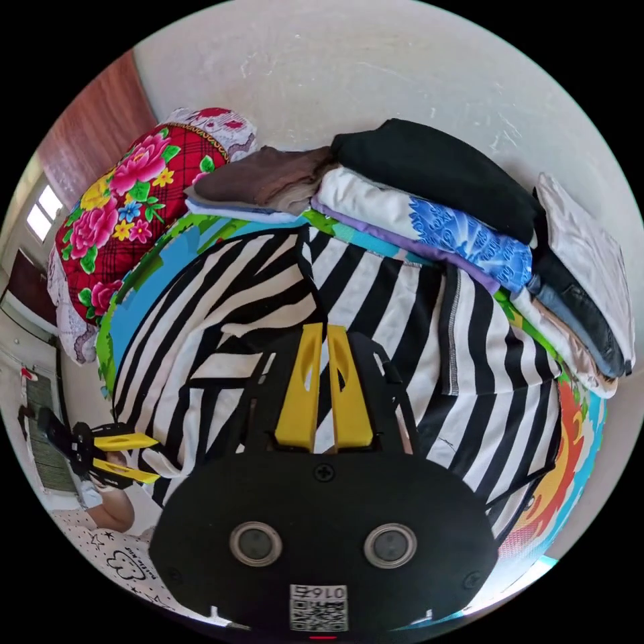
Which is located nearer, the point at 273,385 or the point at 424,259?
the point at 273,385

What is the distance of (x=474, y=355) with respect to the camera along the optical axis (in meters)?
0.219

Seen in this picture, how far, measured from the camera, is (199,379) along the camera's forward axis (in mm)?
251

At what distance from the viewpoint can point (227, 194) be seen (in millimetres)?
370

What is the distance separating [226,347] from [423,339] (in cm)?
29.6

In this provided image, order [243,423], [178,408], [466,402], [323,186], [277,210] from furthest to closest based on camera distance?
[277,210]
[323,186]
[178,408]
[466,402]
[243,423]

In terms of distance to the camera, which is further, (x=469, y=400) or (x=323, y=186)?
(x=323, y=186)

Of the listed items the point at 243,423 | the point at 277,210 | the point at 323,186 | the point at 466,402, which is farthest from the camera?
the point at 277,210

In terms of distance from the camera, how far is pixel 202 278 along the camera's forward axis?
33.3 cm

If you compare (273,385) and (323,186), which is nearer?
(273,385)

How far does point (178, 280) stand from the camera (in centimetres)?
34.1

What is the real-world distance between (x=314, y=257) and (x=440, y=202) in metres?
0.230

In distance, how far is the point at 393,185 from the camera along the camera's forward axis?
24.3 cm

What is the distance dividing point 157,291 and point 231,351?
30.6cm

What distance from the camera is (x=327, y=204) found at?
312mm

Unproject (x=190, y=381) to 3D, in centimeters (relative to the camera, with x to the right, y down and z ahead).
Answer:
(-21.4, 8.7, 25.1)

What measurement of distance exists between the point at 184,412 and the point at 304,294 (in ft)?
0.910

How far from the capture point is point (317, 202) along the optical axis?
13.43 inches

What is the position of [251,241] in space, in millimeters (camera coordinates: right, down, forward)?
(-153, -177, 354)

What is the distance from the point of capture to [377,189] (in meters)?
0.258

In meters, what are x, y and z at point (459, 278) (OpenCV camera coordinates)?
(0.205, -0.073, 0.238)

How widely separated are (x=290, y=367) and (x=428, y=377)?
0.704ft

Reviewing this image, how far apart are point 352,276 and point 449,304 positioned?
0.522ft
